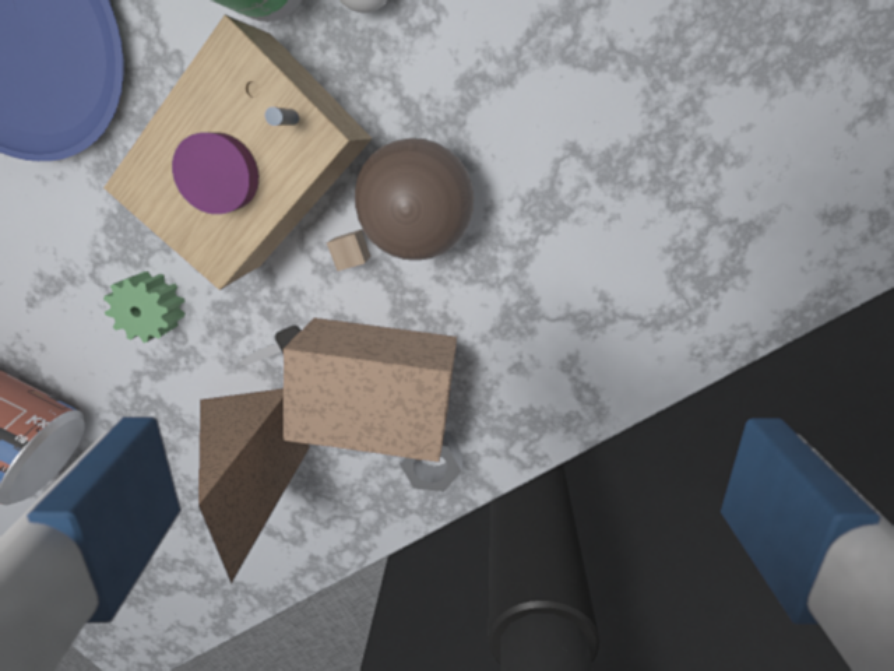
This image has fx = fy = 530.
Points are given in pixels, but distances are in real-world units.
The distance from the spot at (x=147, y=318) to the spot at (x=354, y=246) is 149 mm.
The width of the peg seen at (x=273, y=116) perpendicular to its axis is 8 mm.
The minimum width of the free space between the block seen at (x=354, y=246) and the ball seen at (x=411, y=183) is 14 mm.
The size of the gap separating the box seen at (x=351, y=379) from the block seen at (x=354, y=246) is 40 mm.
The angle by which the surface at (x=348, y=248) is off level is 0°.
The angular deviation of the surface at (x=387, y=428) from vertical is 90°.
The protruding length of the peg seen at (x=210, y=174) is 13 mm.
